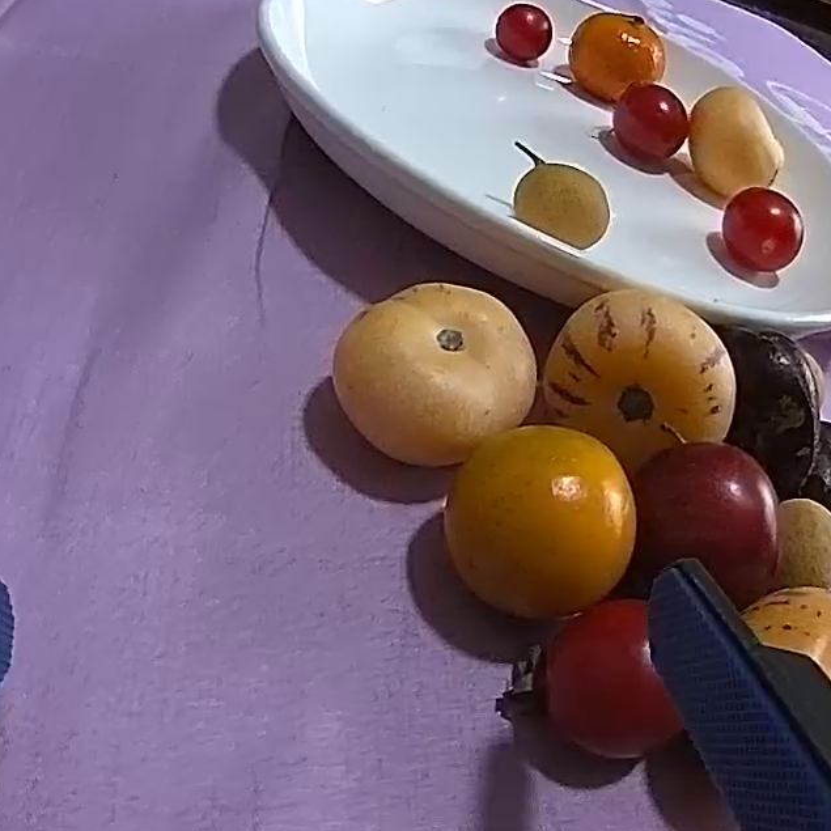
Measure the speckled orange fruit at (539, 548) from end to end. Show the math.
Physical size ≈ 3.7 cm
Edges: (539, 425), (539, 618)
Apparent size = 618 - 425 = 193 px
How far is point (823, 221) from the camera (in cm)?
29.2
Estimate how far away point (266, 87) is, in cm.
30.4
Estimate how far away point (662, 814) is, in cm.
13.1
